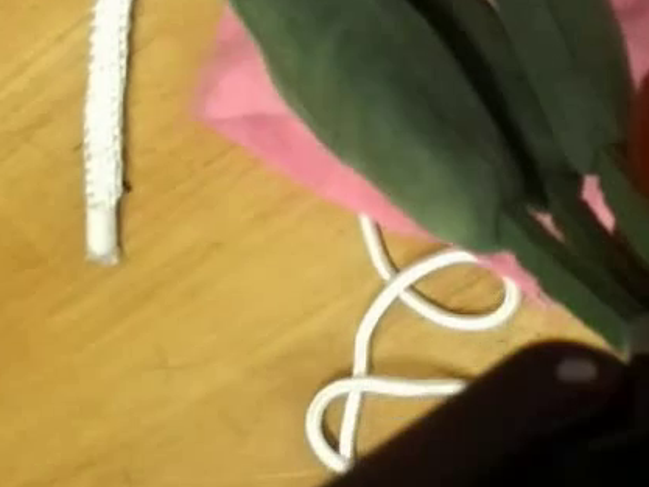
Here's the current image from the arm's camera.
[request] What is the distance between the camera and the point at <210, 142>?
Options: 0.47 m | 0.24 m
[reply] 0.47 m
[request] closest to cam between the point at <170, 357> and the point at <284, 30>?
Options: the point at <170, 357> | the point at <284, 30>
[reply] the point at <284, 30>
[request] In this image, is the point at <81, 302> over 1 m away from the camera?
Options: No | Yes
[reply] No
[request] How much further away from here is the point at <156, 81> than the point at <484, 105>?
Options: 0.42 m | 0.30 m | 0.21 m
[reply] 0.30 m
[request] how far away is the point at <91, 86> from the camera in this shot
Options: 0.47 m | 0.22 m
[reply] 0.47 m
